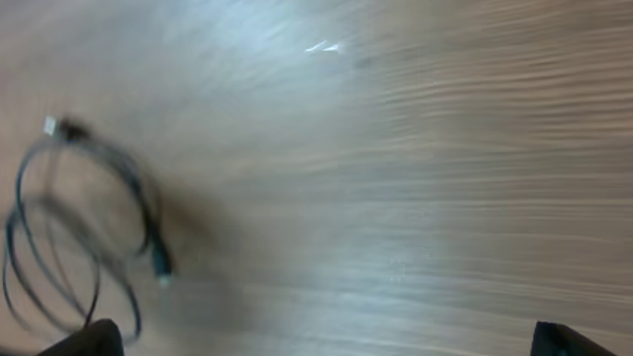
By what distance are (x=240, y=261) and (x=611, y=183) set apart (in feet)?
0.772

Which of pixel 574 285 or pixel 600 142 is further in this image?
pixel 574 285

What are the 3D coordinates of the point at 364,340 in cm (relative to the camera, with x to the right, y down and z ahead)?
(3.1, 10.4, 31.2)

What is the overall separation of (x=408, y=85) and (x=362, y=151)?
0.045m

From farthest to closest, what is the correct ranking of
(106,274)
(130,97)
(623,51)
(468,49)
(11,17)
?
(106,274) > (11,17) > (130,97) > (468,49) > (623,51)

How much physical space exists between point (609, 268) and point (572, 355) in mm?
162

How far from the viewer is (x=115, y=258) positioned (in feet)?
1.400

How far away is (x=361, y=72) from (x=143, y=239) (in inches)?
9.59

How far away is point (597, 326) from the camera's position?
22.8cm

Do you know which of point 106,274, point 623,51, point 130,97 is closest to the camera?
point 623,51

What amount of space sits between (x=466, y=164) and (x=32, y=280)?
0.499m

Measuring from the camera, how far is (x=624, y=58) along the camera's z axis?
18.0 centimetres

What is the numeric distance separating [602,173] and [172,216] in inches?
11.10

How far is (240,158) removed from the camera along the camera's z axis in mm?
304

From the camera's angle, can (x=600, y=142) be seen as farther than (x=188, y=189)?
No

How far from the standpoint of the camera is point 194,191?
339 millimetres

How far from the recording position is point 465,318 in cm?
26.5

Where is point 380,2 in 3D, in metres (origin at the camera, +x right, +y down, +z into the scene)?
(0.030, -0.081, 0.221)

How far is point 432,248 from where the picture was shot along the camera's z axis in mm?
258

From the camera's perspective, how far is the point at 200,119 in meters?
0.308

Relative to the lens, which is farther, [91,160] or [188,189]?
[91,160]

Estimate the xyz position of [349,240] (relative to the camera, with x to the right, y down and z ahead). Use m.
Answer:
(0.020, 0.037, 0.285)

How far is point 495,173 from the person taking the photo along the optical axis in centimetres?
22.4
